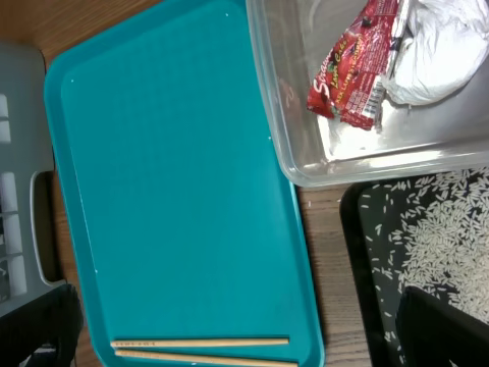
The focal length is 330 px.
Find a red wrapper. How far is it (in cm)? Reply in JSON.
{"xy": [345, 95], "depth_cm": 27.2}
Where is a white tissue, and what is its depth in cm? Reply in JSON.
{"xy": [447, 49], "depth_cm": 22.2}
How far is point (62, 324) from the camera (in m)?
0.086
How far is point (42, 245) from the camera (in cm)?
44.1
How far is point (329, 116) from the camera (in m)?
0.282
